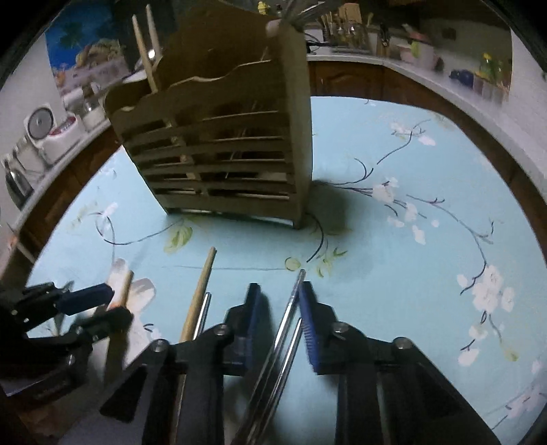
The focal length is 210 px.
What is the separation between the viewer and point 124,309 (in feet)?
0.375

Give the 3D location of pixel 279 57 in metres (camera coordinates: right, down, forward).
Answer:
(0.001, -0.071, 0.062)

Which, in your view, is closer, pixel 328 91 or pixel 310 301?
pixel 310 301

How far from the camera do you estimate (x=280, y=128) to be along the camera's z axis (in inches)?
3.54

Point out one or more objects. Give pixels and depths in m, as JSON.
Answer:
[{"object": "longer bamboo chopstick", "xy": [200, 294], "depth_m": 0.121}, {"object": "slim metal rod", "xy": [202, 314], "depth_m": 0.113}]

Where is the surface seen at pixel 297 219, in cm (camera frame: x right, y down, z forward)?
(1.4, -1.0, 13.7)

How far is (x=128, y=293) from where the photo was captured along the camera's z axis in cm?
12.8

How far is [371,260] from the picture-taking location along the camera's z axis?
0.388ft

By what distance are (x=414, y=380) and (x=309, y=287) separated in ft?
0.244

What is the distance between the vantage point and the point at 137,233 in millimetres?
166

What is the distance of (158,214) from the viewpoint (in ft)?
0.580

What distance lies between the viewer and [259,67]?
0.066 meters

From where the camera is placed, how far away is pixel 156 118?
95 millimetres

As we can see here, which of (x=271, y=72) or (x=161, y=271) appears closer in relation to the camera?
(x=271, y=72)

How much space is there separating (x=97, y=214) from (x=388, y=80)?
3.432 ft

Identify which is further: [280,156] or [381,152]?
[381,152]

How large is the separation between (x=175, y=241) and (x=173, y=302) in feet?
0.169

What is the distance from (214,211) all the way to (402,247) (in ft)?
0.448
